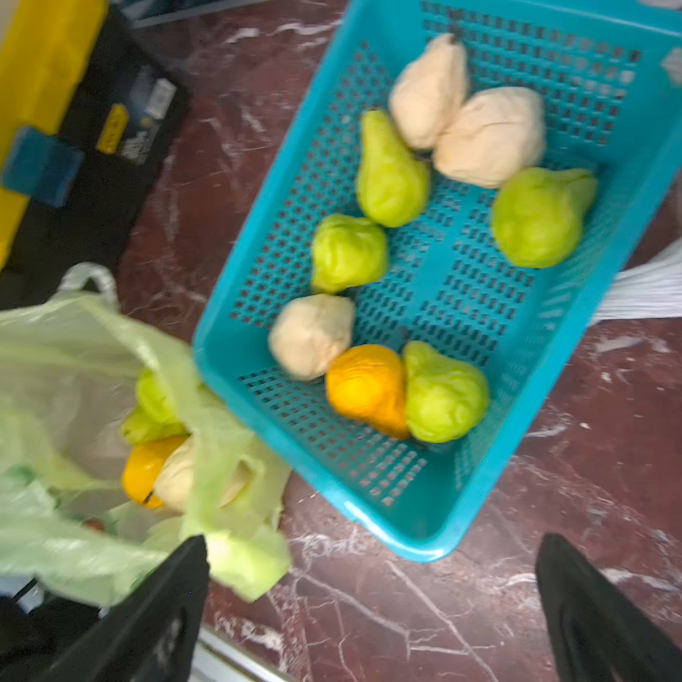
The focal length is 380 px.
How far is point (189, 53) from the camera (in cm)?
53.4
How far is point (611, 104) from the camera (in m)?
0.278
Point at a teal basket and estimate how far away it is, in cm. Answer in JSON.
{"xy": [628, 67], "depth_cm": 25.2}
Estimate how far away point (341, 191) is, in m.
0.372
